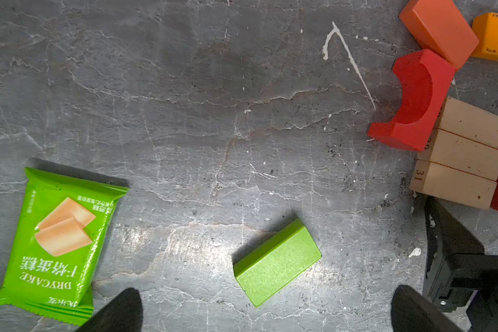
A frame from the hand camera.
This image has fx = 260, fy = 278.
Question: Suppose the green snack wrapper is moved to where the green bar now sits. Which way does it go in the image, left or right?
Answer: right

Question: If the camera image were flipped horizontally, on which side of the green snack wrapper would the green bar appear, right or left?
Answer: left

